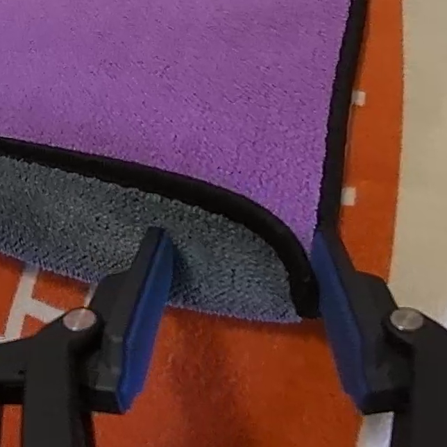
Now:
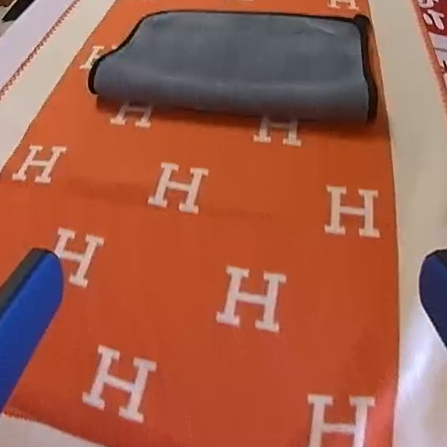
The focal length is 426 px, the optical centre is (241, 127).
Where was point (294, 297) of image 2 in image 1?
hidden
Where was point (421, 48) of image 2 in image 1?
out of view
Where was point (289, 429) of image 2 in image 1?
out of view
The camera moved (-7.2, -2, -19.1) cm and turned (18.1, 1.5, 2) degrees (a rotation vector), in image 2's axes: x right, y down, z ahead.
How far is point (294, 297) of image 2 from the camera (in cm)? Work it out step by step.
Same point in image 1: hidden, so can't triangulate
Depth by eye ≈ 28.8 cm
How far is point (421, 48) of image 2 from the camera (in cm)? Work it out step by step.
Same point in image 1: out of view, so can't triangulate
Depth by eye ≈ 49.3 cm
